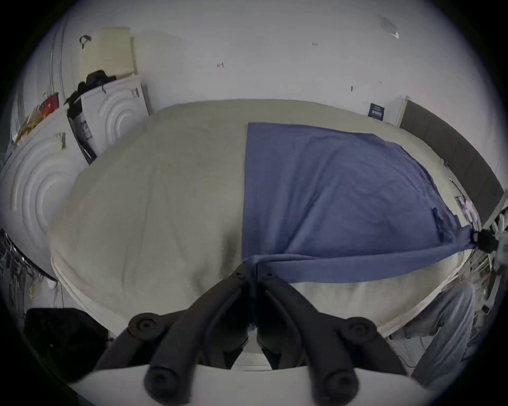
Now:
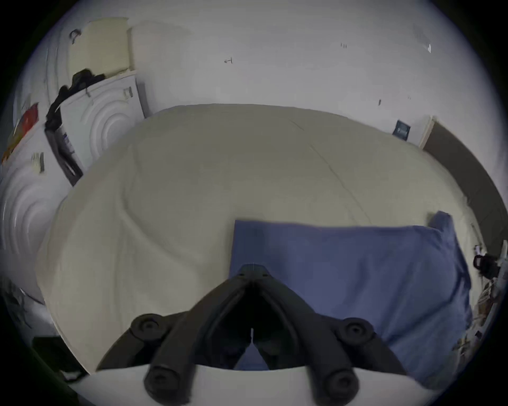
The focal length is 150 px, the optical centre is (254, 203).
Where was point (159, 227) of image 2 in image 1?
[188, 152]
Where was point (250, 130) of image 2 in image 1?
[242, 112]
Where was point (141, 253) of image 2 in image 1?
[175, 164]
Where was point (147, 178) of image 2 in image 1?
[172, 137]
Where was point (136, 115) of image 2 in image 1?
[142, 112]
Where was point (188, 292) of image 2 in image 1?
[210, 171]
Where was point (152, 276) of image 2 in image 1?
[184, 170]
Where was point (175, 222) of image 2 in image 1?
[199, 149]
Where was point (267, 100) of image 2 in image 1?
[254, 95]
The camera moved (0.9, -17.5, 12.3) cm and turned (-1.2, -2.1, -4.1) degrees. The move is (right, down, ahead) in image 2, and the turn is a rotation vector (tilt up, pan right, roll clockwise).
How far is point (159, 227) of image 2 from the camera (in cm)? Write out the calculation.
In image 1: (188, 152)
Lens distortion: too large to triangulate
Depth by eye: about 19.8 cm
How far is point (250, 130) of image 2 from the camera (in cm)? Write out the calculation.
In image 1: (242, 112)
Lens distortion: too large to triangulate
Depth by eye: about 42.0 cm
